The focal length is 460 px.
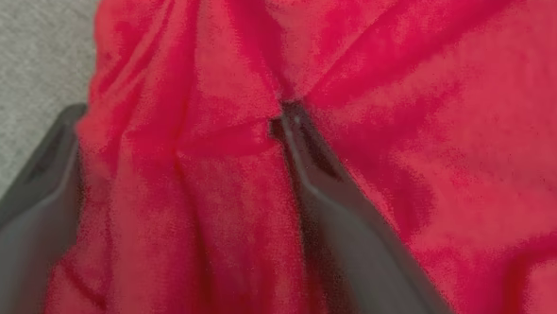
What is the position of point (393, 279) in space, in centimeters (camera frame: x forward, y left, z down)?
(7.0, -1.5, 1.6)

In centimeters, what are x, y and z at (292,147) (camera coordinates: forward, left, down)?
(8.9, -0.2, -0.2)

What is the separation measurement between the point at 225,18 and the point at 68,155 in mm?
40

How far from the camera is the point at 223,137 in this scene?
0.297 ft

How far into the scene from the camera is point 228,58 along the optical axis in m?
0.089

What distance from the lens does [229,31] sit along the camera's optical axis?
0.089m

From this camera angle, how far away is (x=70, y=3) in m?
0.117

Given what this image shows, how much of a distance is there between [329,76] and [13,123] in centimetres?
8.0

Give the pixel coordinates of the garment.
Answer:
[444,92]

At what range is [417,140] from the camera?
10.7 centimetres

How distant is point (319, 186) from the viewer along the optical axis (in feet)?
0.268

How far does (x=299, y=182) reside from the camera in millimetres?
85

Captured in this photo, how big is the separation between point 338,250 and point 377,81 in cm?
4.5

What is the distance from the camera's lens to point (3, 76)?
0.112 meters
